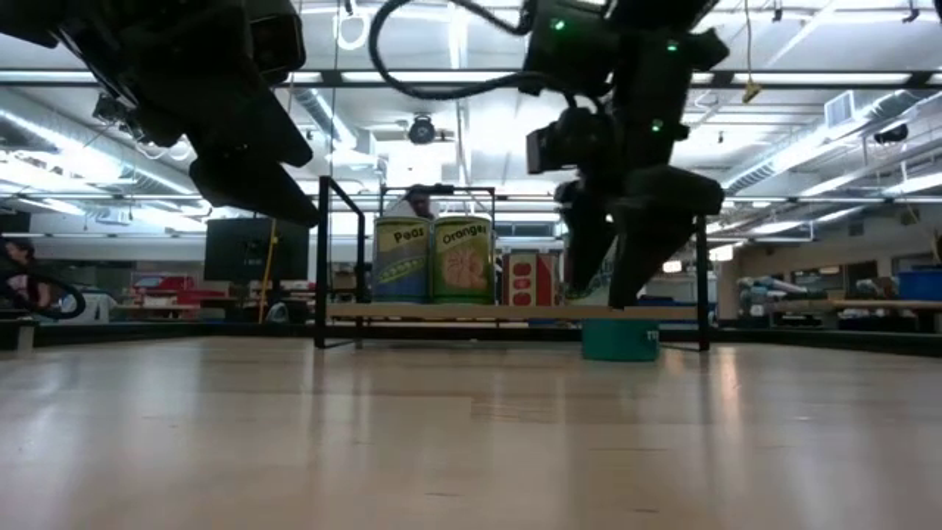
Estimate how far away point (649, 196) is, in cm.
28.7
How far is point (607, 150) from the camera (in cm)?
34.8
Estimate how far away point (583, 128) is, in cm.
32.9
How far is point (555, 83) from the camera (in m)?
0.374
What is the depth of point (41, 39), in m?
0.299
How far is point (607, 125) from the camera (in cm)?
35.4
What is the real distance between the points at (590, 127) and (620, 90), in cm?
5.9
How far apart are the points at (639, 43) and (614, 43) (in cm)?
1.8
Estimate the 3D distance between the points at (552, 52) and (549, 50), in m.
0.002
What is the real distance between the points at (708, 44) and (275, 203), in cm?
32.8
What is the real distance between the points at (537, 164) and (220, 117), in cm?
21.1
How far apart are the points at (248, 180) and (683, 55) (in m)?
0.316
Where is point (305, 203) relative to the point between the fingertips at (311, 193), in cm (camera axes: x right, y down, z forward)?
-1.5, 0.1, 3.4
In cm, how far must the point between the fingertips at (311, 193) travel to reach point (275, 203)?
4.6
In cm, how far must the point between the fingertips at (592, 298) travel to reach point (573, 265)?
4.6
